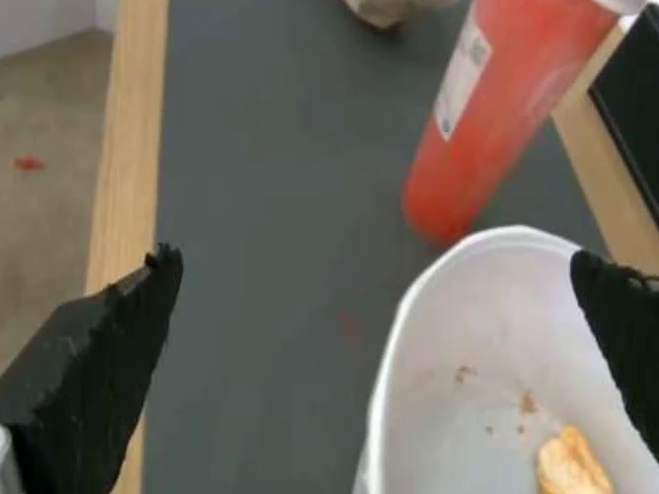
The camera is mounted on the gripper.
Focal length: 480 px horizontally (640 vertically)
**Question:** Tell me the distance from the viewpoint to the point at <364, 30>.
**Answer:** 44.5 cm

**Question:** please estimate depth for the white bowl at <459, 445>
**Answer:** 29.4 cm

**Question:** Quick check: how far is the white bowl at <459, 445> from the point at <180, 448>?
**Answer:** 16.6 cm

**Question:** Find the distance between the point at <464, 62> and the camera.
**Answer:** 28.8 cm

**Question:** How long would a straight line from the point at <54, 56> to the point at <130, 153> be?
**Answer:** 118.6 cm

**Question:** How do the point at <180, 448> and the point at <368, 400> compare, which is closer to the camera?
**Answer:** The point at <180, 448>

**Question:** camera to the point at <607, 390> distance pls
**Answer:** 29.2 cm

